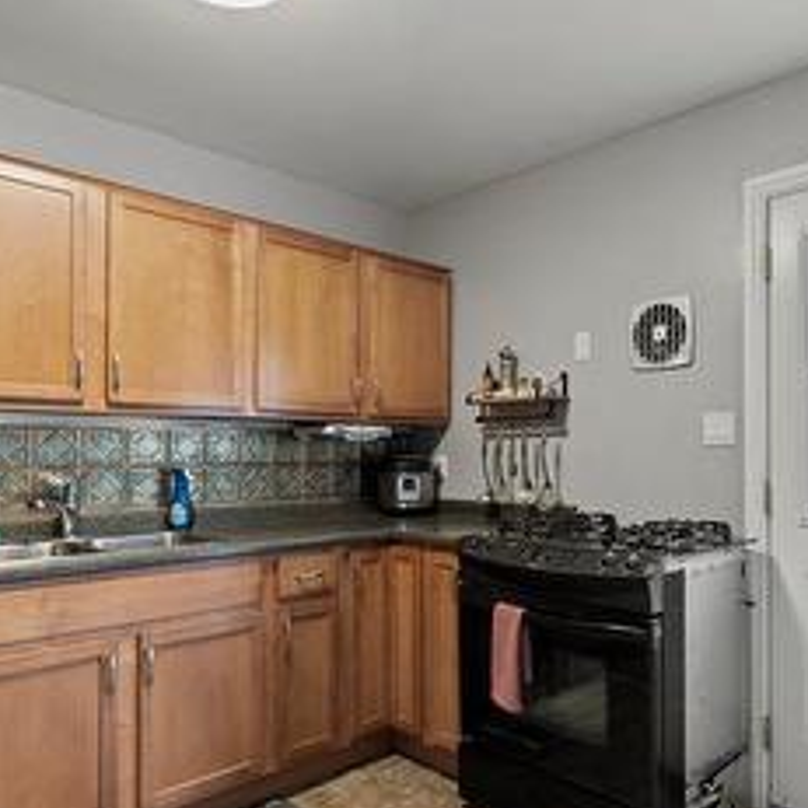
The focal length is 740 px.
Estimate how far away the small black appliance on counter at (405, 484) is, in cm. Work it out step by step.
Opposite edges: (377, 483), (441, 483)
Real span ≈ 30.2 cm
Span in the image = 441 - 377 = 64 px
Distance from the camera = focal length × real span / span in the image = 740 × 30.2 / 64 = 349.2 cm
